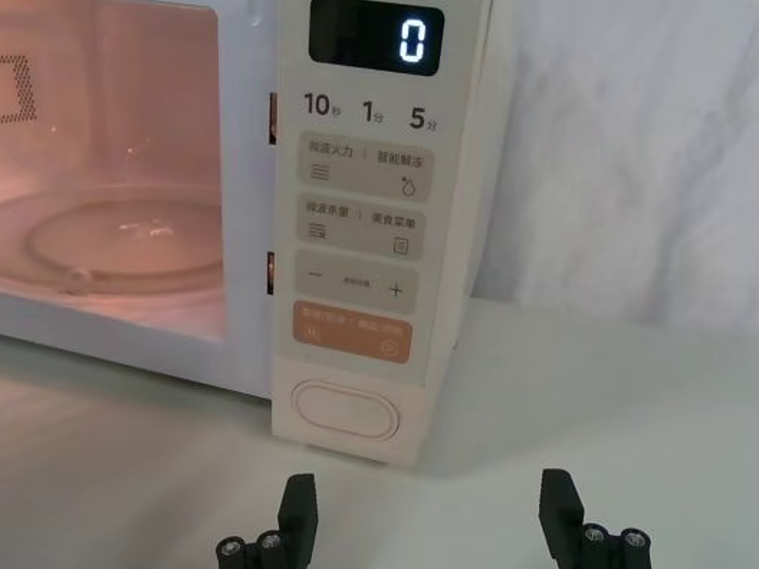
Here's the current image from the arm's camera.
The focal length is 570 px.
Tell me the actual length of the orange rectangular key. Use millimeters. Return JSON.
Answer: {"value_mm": 59}
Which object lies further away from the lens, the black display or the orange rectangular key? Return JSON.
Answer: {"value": "orange rectangular key"}
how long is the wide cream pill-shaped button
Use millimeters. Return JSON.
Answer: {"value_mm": 58}
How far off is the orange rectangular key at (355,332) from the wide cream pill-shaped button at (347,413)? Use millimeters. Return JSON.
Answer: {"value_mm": 48}
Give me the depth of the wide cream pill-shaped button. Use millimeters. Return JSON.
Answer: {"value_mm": 292}
